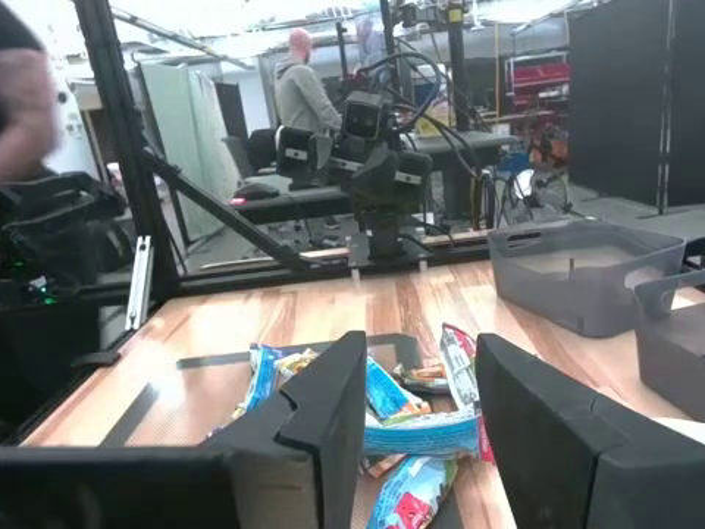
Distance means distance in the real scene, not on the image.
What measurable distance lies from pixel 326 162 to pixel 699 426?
0.454m

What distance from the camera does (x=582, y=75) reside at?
396.3 cm

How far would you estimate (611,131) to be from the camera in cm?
384.4

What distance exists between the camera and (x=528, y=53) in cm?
400.8

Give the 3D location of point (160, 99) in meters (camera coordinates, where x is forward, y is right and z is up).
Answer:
(3.251, -1.274, 1.103)

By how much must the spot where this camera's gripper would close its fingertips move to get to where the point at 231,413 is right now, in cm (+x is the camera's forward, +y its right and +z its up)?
(34.0, -12.8, -11.9)

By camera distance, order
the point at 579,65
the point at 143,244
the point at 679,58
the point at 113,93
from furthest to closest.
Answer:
the point at 579,65 > the point at 679,58 > the point at 143,244 > the point at 113,93

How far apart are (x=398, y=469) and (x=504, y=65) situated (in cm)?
436.4

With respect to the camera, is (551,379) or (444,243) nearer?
(551,379)

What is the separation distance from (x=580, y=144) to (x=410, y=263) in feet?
13.371

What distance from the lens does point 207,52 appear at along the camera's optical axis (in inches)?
155.69

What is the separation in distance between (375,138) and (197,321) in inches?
13.83

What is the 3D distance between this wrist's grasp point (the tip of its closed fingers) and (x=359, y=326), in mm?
483

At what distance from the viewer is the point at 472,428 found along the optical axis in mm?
306

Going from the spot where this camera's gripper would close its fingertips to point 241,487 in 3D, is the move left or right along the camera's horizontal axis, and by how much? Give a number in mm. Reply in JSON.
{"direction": "left", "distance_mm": 25}

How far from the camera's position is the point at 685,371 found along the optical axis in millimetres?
339

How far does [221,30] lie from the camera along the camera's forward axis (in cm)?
381.4

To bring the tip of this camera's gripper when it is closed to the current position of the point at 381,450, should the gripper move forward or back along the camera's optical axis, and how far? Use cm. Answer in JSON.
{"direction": "forward", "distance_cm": 21.6}

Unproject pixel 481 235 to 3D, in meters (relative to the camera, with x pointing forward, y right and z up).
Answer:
(0.825, 0.225, 0.050)

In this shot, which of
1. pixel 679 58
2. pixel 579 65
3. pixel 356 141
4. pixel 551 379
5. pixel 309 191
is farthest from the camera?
pixel 579 65

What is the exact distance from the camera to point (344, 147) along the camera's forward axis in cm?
59.4

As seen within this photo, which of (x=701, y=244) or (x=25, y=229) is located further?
(x=25, y=229)

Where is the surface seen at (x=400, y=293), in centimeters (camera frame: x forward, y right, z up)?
(67.7, 6.9, -4.1)

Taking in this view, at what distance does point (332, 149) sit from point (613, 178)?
13.360 ft

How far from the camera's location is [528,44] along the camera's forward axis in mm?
3985

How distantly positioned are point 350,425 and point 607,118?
4.509 m

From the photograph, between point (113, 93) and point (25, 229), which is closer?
point (113, 93)
